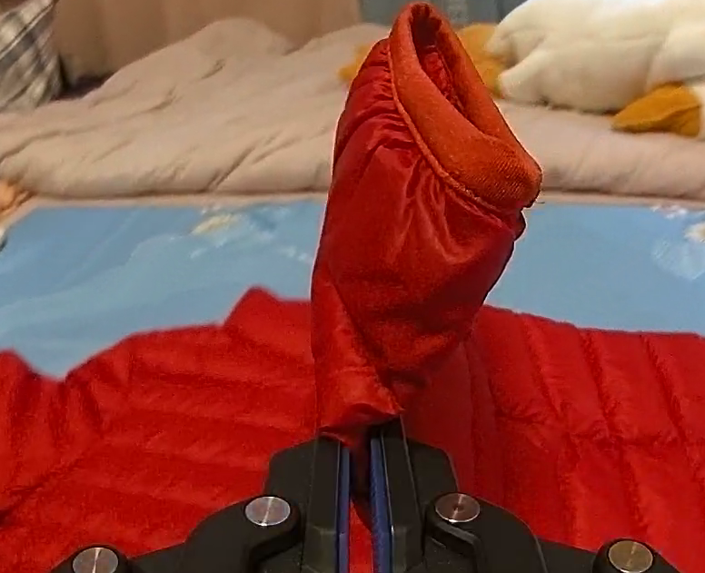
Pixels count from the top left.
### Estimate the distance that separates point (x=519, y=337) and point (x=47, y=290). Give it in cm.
52.3 centimetres

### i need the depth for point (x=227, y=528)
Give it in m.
0.073 metres

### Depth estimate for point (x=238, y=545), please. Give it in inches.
2.7 inches

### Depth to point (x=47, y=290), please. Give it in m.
0.596 metres

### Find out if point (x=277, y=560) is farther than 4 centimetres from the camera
yep

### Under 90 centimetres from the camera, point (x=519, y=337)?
yep

